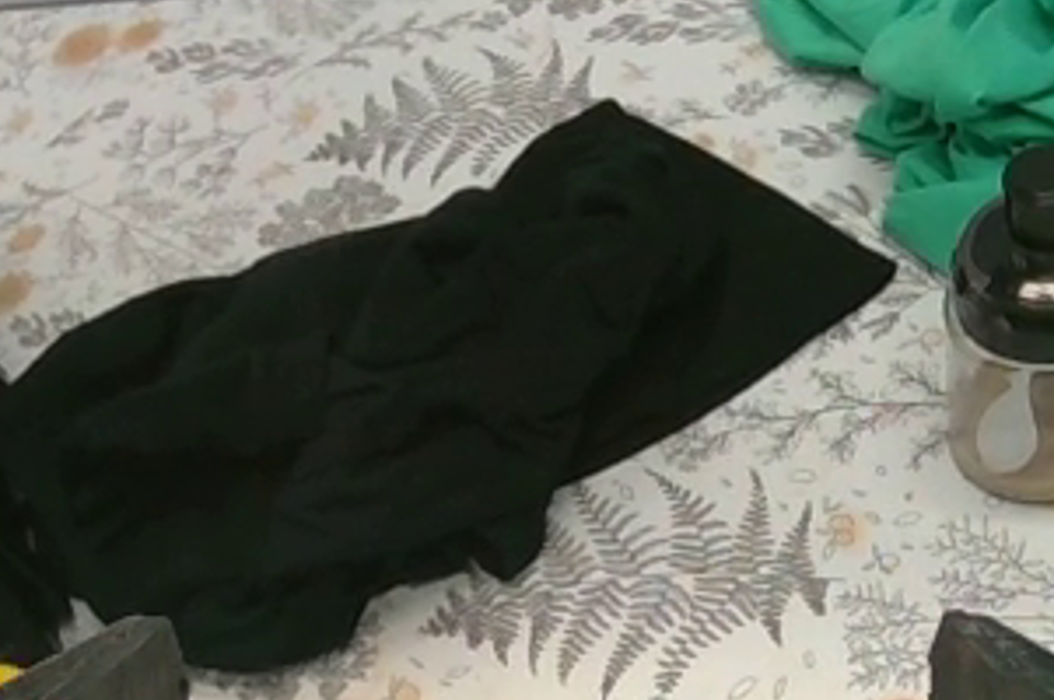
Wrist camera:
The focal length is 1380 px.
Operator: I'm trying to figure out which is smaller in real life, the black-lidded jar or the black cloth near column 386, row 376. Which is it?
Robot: the black-lidded jar
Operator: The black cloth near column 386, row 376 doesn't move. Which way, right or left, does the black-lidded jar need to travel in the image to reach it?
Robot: left
